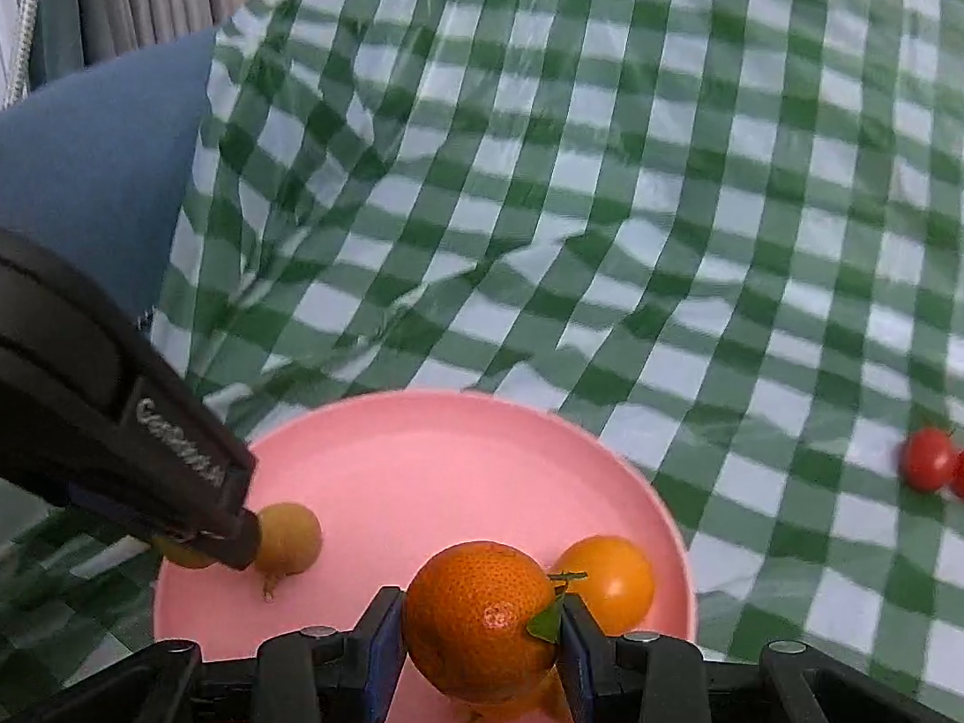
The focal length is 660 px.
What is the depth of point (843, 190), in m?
0.392
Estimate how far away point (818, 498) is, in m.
0.291
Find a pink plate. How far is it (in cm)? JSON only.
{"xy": [402, 475], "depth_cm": 29.0}
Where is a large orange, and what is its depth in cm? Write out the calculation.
Pixel: (471, 602)
Opposite edges: (478, 541), (478, 704)
Size in the image = 704 − 541 = 163 px
True size ≈ 3.4 cm
Distance = focal length × true size / size in the image = 660 × 3.4 / 163 = 13.8 cm
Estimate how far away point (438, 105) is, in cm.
46.3
